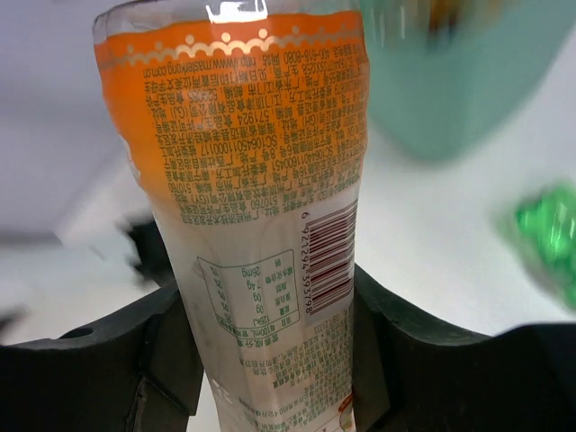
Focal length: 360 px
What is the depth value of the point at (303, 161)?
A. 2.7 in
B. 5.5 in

A.

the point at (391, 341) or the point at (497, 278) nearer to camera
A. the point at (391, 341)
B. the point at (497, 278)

A.

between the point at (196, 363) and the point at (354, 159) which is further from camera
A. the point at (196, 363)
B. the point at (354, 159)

A.

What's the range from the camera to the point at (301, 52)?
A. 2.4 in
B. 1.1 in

A.

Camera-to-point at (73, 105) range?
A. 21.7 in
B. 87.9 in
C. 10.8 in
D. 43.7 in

A.

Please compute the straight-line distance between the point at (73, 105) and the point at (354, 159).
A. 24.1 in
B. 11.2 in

A.

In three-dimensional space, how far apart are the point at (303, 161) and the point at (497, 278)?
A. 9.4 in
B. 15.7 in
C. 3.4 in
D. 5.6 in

B.

